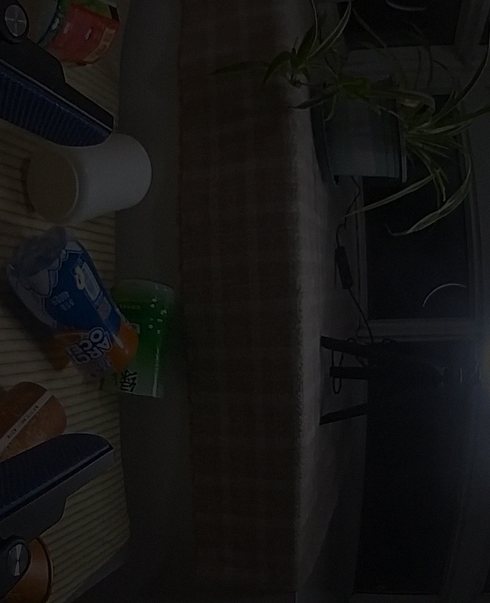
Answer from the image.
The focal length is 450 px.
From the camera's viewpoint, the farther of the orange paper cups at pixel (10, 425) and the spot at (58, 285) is the spot at (58, 285).
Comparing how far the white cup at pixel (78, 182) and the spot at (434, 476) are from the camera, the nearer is the white cup at pixel (78, 182).
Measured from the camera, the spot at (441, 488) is 111.6 cm away.
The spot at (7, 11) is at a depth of 6.3 cm.
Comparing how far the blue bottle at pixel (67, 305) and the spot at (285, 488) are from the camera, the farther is the spot at (285, 488).
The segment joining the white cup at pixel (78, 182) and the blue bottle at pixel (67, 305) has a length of 9.3 cm.
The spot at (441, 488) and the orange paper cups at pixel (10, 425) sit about 120.9 cm from each other.
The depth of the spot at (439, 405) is 111.4 cm.
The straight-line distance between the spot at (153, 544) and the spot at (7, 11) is 57.6 cm.
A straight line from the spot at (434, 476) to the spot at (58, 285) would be 117.8 cm long.
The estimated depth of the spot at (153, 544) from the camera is 50.3 cm.
